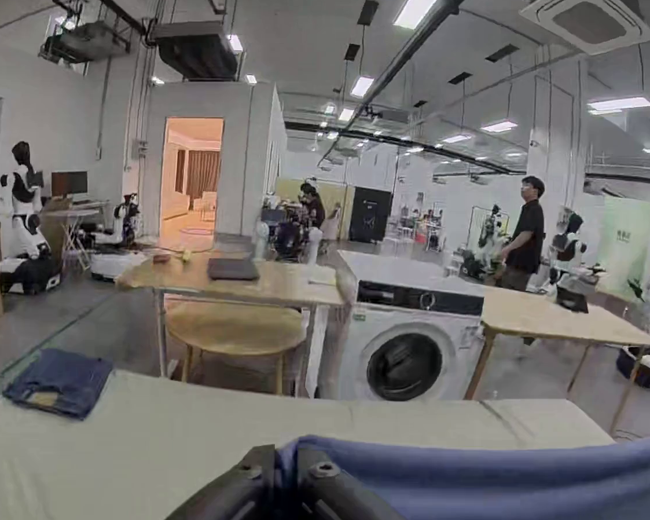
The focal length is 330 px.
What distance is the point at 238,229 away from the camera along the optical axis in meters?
6.01

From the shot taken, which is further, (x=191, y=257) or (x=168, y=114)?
(x=168, y=114)

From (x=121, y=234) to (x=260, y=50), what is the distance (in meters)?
6.74

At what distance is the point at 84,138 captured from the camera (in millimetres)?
4457

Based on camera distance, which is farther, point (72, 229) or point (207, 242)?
point (207, 242)

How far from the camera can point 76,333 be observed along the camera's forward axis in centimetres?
193.8

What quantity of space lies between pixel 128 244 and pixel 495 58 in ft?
28.49

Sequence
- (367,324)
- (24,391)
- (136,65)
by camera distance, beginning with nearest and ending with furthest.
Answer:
(24,391), (367,324), (136,65)

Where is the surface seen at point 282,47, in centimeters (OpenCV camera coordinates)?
(-90.4, -547.7, 738.2)

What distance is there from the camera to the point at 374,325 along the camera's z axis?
1.29 metres

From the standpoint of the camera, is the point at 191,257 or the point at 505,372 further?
the point at 505,372

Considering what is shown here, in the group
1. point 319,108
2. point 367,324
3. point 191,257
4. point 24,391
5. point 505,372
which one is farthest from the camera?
point 319,108

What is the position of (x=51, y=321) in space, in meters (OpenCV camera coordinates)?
(-2.211, 0.436, 2.022)

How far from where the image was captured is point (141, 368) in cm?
173.2

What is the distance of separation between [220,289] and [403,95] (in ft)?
28.77

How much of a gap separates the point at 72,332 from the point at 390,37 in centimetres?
830.0

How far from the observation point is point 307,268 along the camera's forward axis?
5.754 feet

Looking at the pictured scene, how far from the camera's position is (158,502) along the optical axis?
0.44m

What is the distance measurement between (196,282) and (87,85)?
560.5 cm

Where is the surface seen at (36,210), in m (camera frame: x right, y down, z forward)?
(-2.925, -0.632, 2.511)

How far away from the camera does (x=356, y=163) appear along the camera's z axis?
789.9 cm

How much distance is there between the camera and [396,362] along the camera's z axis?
4.512ft

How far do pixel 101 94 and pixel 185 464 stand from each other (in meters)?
6.30
